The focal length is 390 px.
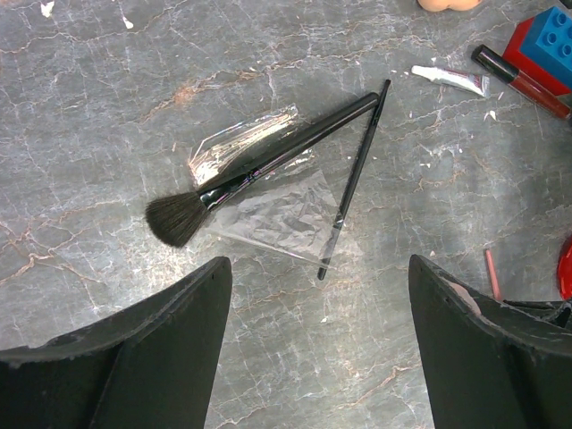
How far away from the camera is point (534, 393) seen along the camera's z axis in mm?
57

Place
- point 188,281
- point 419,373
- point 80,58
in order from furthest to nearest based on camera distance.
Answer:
point 419,373, point 80,58, point 188,281

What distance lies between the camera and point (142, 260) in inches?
11.35

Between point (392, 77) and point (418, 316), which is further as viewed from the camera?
point (392, 77)

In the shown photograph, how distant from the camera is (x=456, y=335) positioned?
0.091 metres

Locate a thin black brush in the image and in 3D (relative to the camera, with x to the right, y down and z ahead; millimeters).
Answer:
(354,179), at (54, -27, 298)

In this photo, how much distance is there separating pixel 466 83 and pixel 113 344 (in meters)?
0.314

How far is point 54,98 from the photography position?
269mm

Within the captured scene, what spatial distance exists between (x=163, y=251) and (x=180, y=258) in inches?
0.51

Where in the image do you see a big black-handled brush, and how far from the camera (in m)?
(261,164), 0.283 m

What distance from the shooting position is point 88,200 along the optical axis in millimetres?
279

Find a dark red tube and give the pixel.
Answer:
(524,82)

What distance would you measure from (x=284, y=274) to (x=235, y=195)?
72 millimetres

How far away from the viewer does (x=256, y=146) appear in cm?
28.9

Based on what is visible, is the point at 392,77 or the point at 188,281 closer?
the point at 188,281

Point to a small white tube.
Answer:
(450, 79)

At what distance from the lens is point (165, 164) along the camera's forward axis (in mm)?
283

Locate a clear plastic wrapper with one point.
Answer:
[282, 215]

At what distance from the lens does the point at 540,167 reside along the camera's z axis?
322 millimetres

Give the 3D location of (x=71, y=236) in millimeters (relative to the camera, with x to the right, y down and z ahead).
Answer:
(-147, 15, 281)

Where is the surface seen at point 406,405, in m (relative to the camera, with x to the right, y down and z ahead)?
(0.106, 0.169, 0.331)

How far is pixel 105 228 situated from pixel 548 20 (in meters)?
0.356
